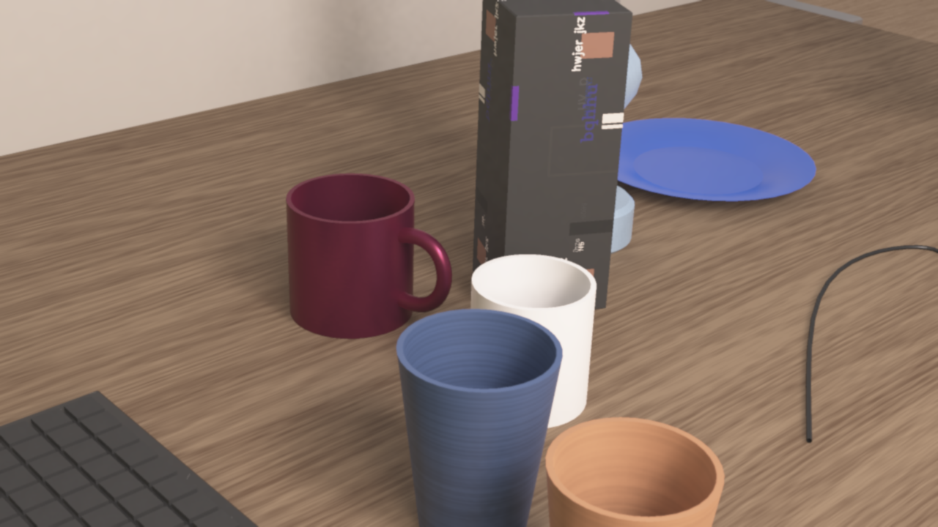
distance the box at (550, 131) and the plate at (710, 160)
35 cm
Could you estimate how far the cup at (476, 428) is from the camera?
56 cm
So how far is the mug at (357, 257) from the cup at (476, 428)?
23 cm
depth of the box at (550, 131)
77 cm
What's the z-distance of the plate at (710, 160) from the camera?
109 cm
When you look at this picture and think about how far things are from the camera, which would you say is nearer, the mug at (357, 257) or pixel (400, 369)?
pixel (400, 369)
Give the depth of pixel (614, 25) relative to the camera.
75 cm
